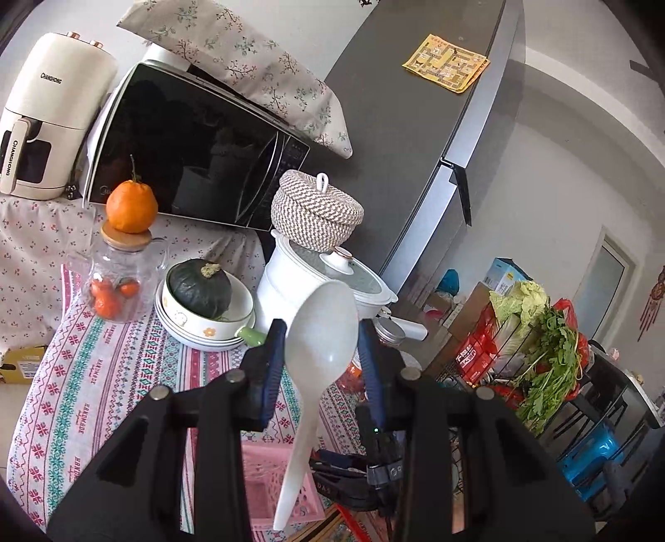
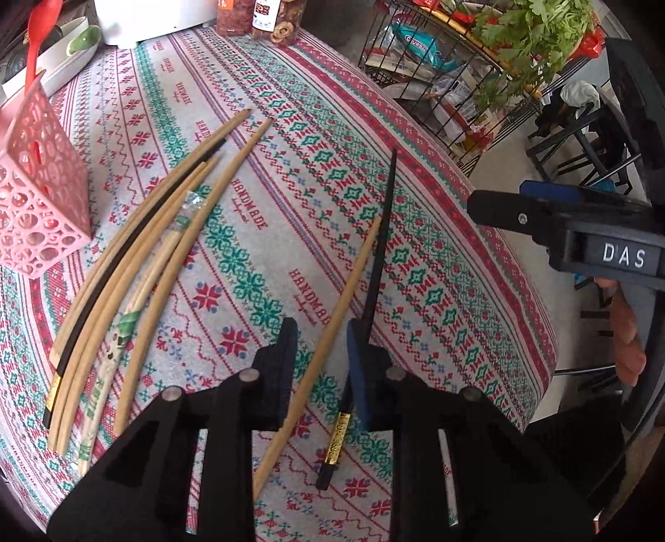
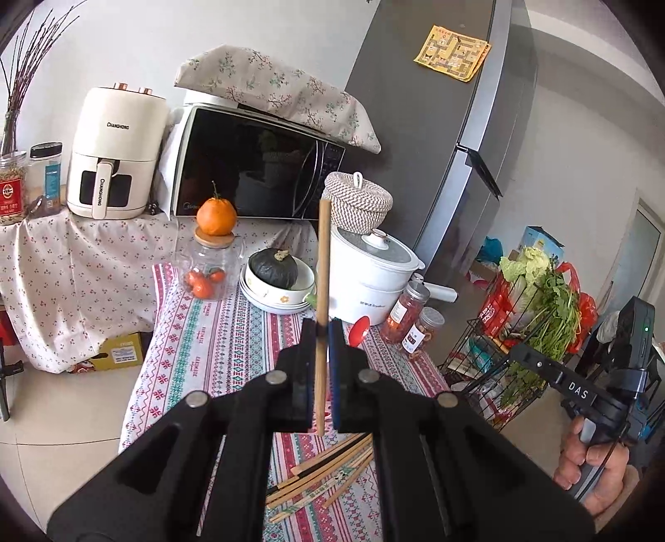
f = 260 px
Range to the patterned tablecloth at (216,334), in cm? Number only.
41.2
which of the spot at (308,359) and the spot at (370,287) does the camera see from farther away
spot at (370,287)
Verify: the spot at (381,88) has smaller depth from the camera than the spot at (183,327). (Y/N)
N
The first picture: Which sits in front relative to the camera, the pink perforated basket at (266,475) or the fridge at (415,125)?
pink perforated basket
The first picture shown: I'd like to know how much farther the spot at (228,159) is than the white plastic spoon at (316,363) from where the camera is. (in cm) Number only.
33.1
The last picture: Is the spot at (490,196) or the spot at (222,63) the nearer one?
spot at (222,63)
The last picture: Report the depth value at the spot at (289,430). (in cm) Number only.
6.6
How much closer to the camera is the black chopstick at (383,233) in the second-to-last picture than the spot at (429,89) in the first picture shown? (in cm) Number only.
41.0
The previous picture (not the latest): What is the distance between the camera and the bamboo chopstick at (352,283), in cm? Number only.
14.7
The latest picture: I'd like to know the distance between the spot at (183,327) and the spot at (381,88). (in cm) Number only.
95.5
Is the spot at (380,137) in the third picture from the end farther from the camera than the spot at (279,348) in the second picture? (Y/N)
Y
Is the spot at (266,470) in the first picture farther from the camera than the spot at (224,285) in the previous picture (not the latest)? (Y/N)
Y
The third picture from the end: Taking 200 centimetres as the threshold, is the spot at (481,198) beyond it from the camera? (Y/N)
N
